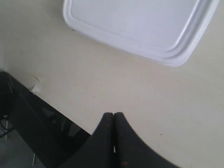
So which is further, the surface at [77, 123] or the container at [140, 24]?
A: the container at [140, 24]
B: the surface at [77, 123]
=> B
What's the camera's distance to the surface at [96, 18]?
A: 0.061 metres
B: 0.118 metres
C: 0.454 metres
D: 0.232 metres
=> D
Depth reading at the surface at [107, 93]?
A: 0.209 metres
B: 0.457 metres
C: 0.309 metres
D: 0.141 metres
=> C
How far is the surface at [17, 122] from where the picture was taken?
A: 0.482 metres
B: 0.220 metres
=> A
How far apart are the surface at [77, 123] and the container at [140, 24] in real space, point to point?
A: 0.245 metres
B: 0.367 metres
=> A
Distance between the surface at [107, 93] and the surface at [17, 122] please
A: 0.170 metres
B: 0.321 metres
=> B
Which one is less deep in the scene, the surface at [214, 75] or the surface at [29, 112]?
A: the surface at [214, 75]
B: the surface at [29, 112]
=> A
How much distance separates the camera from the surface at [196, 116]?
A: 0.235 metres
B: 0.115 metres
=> A
